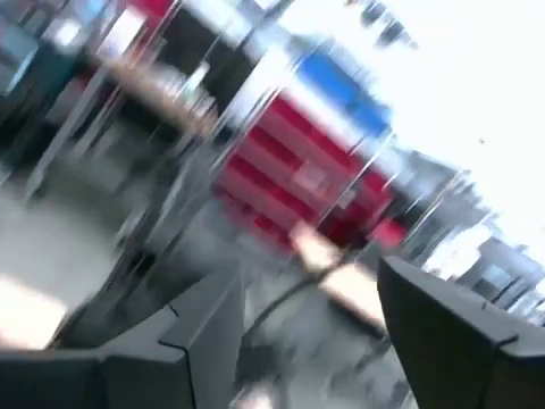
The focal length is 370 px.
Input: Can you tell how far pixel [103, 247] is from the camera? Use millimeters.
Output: 2320 millimeters
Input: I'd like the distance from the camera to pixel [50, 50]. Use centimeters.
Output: 207.6 centimeters
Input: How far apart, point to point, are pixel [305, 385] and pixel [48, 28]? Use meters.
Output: 2.780 meters
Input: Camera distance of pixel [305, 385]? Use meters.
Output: 2.616 meters
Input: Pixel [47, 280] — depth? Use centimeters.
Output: 178.0 centimeters
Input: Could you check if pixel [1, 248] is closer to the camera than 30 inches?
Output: no
